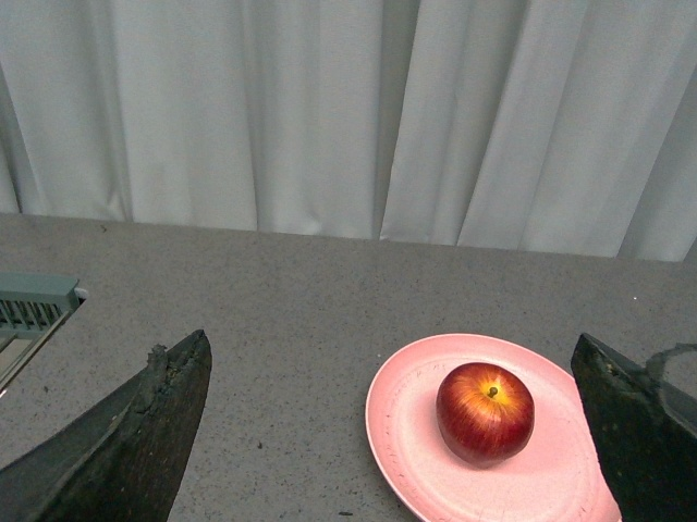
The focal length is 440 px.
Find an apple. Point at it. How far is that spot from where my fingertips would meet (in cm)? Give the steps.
Where the fingertips would meet: pixel (391, 346), depth ~ 10.2 cm
Apple: pixel (485, 405), depth ~ 34.9 cm
Forward = object depth - fingertip depth = 34.9 - 10.2 = 24.7 cm
Right of the fingertips ~ 10.1 cm
Down from the fingertips ~ 9.2 cm
Distance = sqrt(forward**2 + right**2 + down**2) = sqrt(24.7**2 + 10.1**2 + 9.2**2) = 28.2 cm
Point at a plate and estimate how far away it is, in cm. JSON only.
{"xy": [552, 483], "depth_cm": 36.8}
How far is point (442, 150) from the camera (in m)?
0.631
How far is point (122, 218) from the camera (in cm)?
72.7
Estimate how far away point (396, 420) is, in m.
0.411
